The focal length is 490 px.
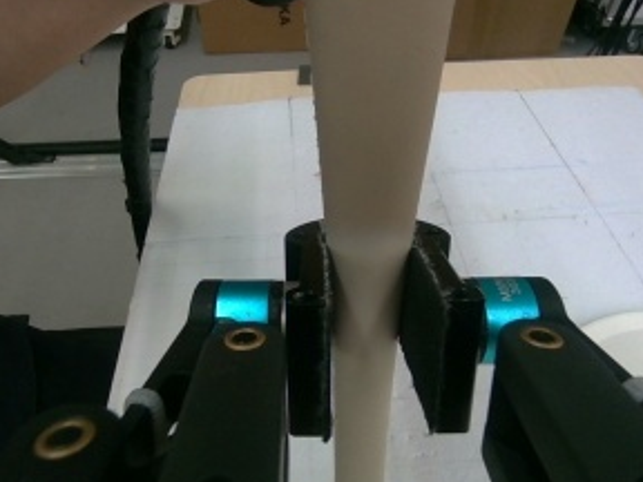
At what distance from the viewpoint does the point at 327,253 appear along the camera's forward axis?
92mm

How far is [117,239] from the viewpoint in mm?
1320

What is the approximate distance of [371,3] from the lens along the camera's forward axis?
6.0 cm

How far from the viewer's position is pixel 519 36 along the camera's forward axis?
1.967 m

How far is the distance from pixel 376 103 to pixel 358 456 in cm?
10.3

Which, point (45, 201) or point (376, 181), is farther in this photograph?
point (45, 201)

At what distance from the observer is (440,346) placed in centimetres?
7.6

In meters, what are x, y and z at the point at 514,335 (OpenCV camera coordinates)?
(0.027, 0.013, 0.069)

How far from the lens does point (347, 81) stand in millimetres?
67

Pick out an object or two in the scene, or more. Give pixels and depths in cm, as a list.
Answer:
- shaft (373, 143): 7.2 cm

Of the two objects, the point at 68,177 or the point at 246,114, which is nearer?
the point at 246,114

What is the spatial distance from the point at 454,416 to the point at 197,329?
0.045 metres

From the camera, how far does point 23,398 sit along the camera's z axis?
38.6 cm

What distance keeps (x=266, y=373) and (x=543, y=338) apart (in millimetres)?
40

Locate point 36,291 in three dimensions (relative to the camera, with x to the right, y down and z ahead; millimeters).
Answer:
(-717, 127, 1202)

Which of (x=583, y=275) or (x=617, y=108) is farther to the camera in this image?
(x=617, y=108)

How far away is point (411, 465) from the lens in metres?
0.270
